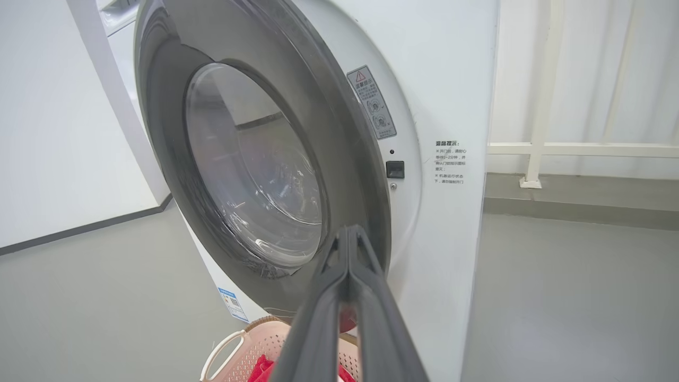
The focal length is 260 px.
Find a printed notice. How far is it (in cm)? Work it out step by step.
Pixel: (449, 153)
Opposite edges: (450, 140), (450, 184)
Apparent span = 184 − 140 = 44 px
Real span ≈ 4.7 cm
Distance from the camera = focal length × real span / apparent span = 260 × 4.7 / 44 = 27.8 cm
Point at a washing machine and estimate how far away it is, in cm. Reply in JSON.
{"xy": [314, 98], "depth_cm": 19.5}
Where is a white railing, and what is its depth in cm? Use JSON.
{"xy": [536, 147], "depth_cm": 101.0}
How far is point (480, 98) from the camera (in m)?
0.24
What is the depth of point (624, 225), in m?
0.87
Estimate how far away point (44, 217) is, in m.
1.52
